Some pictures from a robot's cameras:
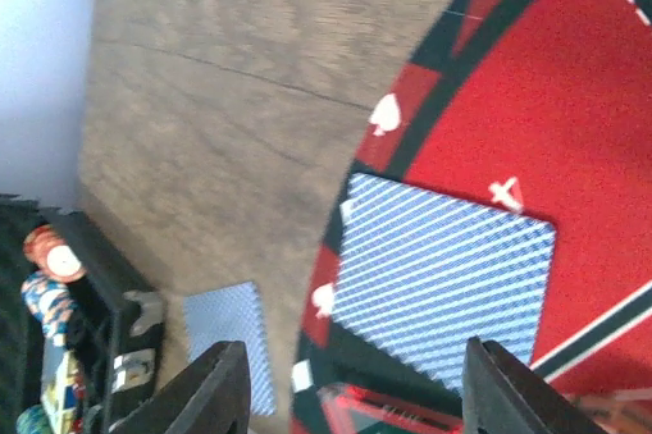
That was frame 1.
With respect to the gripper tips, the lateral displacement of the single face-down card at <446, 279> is 3 cm to the right.
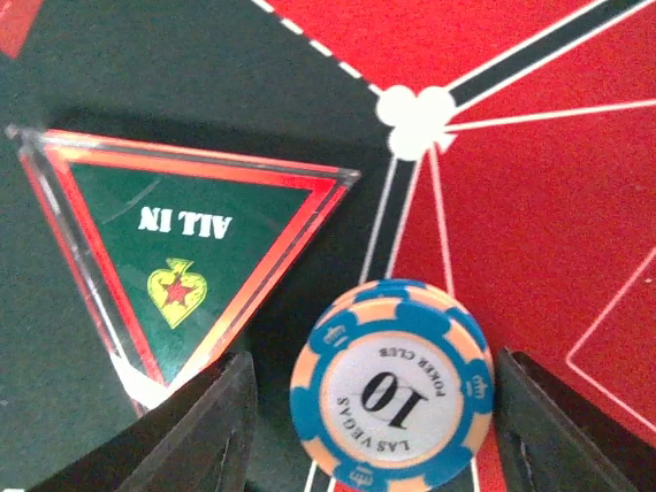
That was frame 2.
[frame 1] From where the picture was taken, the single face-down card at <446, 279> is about 17 cm away.
